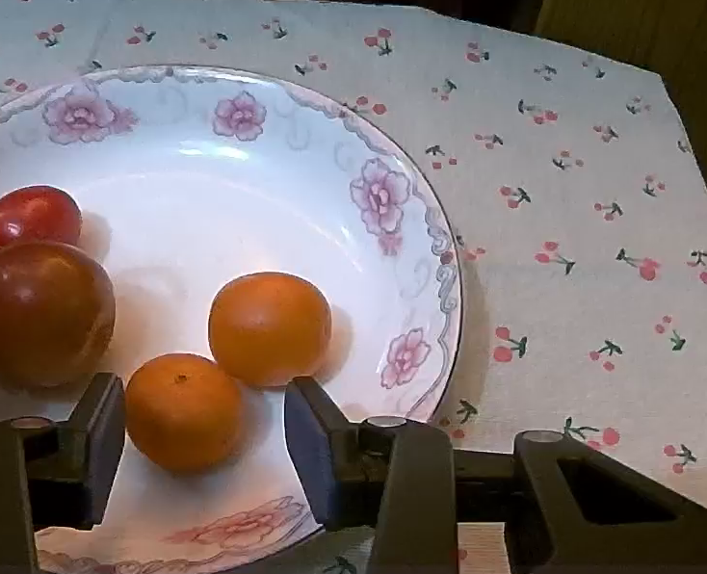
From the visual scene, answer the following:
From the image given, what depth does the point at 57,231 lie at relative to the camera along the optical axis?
204mm

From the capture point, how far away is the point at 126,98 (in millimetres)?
241

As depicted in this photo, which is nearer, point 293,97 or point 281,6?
point 293,97

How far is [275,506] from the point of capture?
165mm

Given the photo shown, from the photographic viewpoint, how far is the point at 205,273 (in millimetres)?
224

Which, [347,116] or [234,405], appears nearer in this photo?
[234,405]

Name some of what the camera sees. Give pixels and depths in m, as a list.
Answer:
- mandarin [184,413]: 0.169 m
- cherry-print cloth [589,196]: 0.274 m
- white flowered plate [203,86]: 0.244 m

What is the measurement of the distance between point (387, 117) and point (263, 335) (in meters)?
0.134

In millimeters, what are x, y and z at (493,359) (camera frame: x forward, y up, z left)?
(225, -23, -45)

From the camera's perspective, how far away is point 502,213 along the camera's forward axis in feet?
0.862

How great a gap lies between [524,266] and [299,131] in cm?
9.2

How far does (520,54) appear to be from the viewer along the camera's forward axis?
323 millimetres

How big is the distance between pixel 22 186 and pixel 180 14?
137 millimetres

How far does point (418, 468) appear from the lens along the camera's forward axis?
3.51 inches

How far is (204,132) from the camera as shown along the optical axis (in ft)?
0.812

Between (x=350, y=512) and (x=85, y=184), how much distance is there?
0.180 metres

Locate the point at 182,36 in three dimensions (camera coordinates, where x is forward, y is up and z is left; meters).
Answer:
(0.308, 0.116, 0.077)

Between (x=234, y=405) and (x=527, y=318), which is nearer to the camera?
(x=234, y=405)
